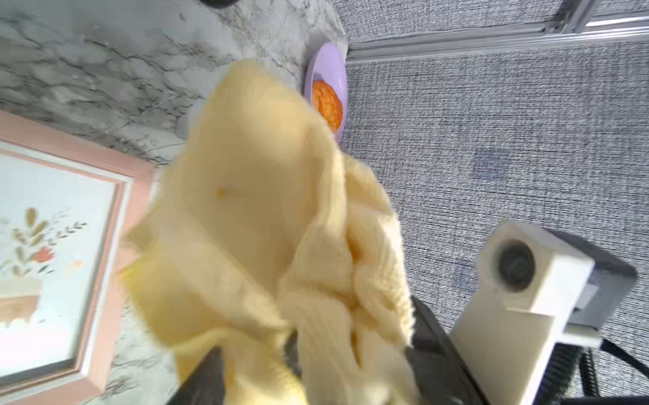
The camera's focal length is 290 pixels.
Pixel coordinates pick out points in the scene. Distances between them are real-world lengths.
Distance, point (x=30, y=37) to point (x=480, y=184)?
~73.1 cm.
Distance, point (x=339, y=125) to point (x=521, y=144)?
~38.7 cm.
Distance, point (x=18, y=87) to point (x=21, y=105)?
~1.1 cm.
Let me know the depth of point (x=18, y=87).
~17.3 cm.
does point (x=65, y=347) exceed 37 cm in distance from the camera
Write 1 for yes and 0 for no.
0
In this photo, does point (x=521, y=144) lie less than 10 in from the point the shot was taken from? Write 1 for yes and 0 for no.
0
